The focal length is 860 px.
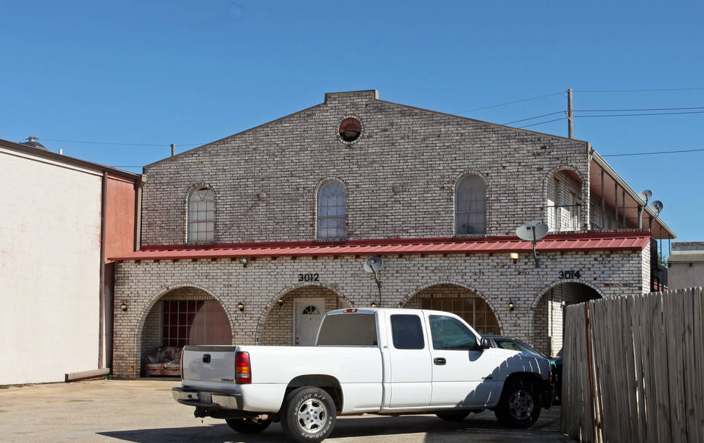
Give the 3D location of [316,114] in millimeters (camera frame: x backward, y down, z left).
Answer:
(-25367, -3129, 1045)

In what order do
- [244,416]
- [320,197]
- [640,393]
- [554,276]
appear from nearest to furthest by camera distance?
[640,393] → [244,416] → [554,276] → [320,197]

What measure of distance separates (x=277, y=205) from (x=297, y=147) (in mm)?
1801

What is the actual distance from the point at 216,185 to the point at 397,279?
6812mm

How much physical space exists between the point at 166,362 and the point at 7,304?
5.35 m

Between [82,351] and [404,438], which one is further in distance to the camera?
[82,351]

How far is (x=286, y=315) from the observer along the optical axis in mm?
25603

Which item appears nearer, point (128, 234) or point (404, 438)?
point (404, 438)

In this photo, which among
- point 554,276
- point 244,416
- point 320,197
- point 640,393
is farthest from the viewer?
point 320,197

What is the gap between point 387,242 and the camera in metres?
24.0

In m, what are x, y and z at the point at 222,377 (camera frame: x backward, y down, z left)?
(-11.28, 2.03, 1.69)

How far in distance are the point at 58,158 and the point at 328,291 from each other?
8298 mm

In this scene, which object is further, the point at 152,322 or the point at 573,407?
the point at 152,322

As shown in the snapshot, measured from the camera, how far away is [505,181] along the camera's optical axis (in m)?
23.1

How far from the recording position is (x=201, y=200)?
2658cm

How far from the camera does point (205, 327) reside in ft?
86.3

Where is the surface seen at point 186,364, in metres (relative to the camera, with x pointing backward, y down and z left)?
(-12.02, 1.98, 2.29)

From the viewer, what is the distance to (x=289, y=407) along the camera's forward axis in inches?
444

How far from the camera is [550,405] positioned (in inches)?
552

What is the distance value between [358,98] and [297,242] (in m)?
4.53

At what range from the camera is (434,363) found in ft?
40.9

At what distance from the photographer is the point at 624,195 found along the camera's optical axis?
27.8 m

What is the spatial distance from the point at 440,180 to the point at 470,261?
9.21 ft
